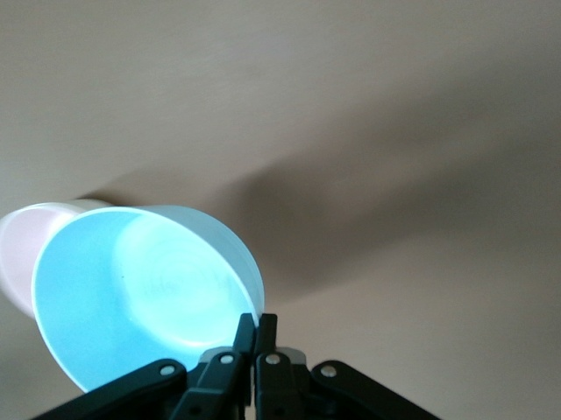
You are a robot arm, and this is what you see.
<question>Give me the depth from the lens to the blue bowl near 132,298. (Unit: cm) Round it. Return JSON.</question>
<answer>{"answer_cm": 20}</answer>
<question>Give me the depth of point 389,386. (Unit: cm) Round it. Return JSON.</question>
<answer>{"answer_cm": 33}</answer>
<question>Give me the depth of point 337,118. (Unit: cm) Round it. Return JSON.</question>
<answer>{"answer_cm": 26}</answer>
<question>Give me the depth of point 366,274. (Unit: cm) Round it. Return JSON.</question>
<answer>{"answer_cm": 29}</answer>
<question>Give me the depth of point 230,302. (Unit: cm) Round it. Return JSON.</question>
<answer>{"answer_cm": 19}</answer>
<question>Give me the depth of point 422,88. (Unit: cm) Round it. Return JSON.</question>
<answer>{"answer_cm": 24}</answer>
